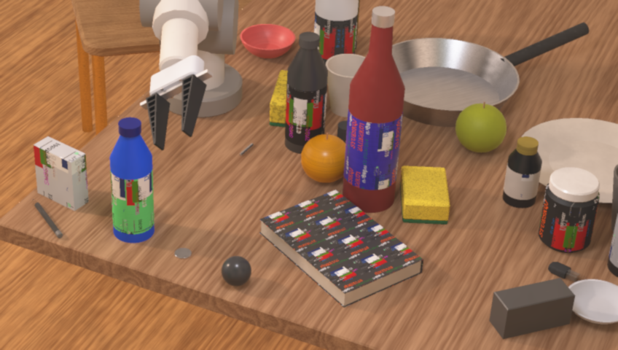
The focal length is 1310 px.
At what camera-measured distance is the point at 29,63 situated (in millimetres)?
3734

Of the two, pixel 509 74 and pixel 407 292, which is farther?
pixel 509 74

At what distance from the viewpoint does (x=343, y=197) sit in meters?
1.853

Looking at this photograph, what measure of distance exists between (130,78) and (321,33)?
164.5 cm

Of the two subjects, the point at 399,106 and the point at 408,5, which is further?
the point at 408,5

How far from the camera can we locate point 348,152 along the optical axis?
183.5 centimetres

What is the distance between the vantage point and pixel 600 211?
189.4cm

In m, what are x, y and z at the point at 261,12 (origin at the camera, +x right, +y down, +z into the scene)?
(-0.086, -0.296, 2.377)

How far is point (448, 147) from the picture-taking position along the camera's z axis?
2.021 m

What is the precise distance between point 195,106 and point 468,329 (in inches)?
18.69

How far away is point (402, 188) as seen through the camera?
1.875m

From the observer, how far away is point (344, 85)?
2.042 meters

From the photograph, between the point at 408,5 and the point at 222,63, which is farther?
the point at 408,5

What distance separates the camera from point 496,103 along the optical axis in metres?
2.049

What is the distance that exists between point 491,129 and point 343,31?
31.2 centimetres

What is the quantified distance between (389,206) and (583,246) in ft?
0.914

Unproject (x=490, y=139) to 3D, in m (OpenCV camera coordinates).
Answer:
(0.273, -0.053, 1.973)
